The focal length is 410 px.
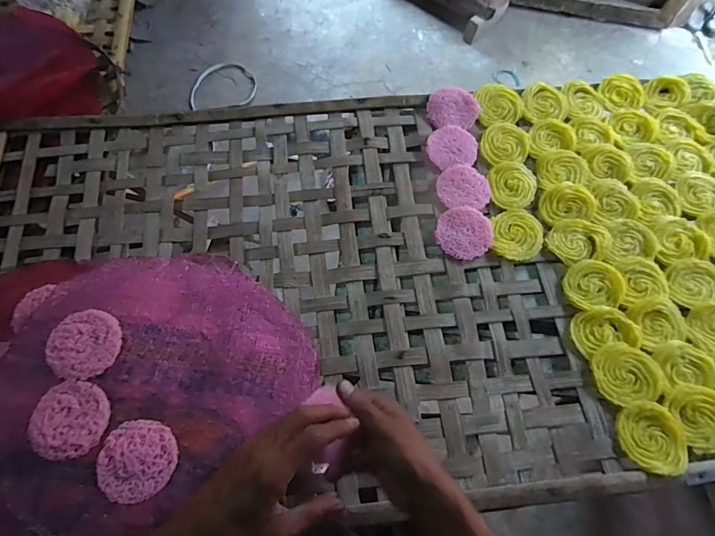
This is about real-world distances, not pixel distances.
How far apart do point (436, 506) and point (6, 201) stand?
2.323 feet

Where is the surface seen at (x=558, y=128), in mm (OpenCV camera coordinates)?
(315, -219, 649)

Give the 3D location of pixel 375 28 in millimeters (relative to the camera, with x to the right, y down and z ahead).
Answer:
(89, -1220, 2081)

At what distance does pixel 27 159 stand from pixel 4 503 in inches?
19.14

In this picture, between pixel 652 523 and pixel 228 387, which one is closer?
pixel 228 387

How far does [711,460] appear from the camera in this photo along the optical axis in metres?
0.48

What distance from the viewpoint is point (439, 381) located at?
1.692 ft

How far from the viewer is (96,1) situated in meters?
0.79

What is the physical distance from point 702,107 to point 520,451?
0.63m

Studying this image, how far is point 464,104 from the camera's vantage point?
66.3 cm

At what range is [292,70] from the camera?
198.5 centimetres

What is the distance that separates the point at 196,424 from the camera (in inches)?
18.14

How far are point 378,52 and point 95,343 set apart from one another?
1.98 m

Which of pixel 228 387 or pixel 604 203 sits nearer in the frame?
pixel 228 387

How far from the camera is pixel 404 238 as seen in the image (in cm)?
59.1

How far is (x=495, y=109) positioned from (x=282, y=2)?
2001mm

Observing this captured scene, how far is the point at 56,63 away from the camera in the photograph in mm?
680

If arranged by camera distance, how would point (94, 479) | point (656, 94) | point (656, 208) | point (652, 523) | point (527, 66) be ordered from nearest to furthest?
1. point (94, 479)
2. point (656, 208)
3. point (656, 94)
4. point (652, 523)
5. point (527, 66)

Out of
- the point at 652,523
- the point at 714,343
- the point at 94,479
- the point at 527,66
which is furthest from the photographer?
the point at 527,66

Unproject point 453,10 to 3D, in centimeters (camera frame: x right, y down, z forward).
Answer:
(46.3, -124.4, 198.0)

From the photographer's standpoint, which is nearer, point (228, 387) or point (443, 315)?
point (228, 387)

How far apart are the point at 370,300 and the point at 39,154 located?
1.853 ft

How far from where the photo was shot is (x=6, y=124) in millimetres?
629
